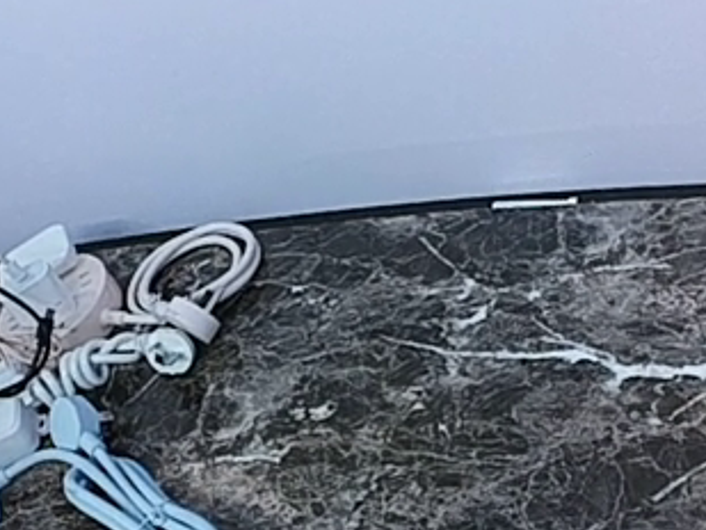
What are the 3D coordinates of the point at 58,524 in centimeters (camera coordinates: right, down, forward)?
(-18.3, 15.5, 44.0)

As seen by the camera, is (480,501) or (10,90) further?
(10,90)

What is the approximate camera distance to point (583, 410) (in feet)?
1.293

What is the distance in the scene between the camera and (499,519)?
1.185 feet

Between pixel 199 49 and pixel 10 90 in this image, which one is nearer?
pixel 199 49

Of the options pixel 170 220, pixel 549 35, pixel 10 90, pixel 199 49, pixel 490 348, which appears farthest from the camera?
pixel 170 220

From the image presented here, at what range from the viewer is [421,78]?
516mm

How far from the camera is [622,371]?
40.4cm

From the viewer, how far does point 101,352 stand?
50.9cm

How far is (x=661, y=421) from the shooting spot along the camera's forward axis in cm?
37.4

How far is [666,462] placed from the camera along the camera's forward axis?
35.6cm

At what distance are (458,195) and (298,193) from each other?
0.123 metres

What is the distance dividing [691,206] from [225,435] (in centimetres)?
33.0

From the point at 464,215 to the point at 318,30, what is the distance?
16.0 centimetres

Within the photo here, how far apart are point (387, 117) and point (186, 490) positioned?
0.931ft

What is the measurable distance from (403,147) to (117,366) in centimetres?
25.4

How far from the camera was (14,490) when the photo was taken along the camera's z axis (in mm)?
473

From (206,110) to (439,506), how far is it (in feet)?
1.112

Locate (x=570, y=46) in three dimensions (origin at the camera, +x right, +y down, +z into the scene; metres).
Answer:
(0.136, -0.141, 0.475)

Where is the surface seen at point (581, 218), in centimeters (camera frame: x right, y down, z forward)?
(15.0, -3.3, 50.2)

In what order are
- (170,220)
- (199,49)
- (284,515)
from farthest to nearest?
(170,220) → (199,49) → (284,515)

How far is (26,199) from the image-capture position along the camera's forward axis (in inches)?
26.33
